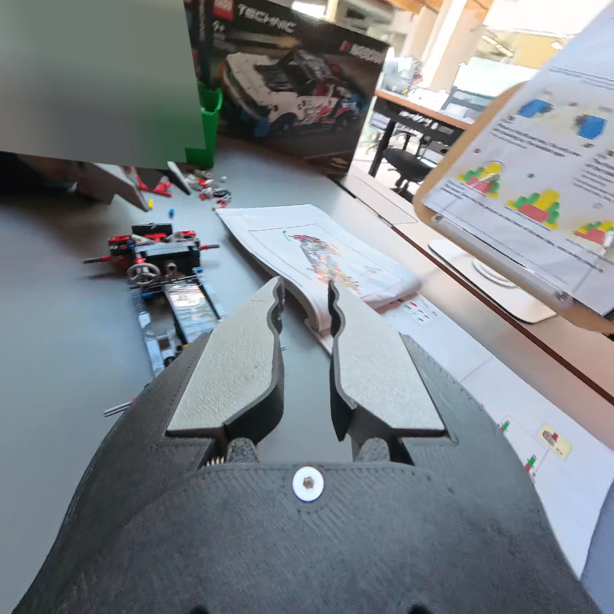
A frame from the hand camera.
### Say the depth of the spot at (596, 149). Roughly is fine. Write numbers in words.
Thirty-three centimetres.

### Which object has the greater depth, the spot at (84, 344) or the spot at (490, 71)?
The spot at (490, 71).

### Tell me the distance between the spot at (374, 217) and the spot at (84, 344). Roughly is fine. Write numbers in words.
Fifty-two centimetres.

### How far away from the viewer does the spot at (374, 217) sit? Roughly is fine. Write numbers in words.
Fifty-five centimetres.

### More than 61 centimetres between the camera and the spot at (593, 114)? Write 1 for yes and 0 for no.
0

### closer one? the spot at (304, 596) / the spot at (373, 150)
The spot at (304, 596).

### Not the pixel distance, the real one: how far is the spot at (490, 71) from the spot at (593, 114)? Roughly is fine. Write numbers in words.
Five hundred forty-five centimetres.

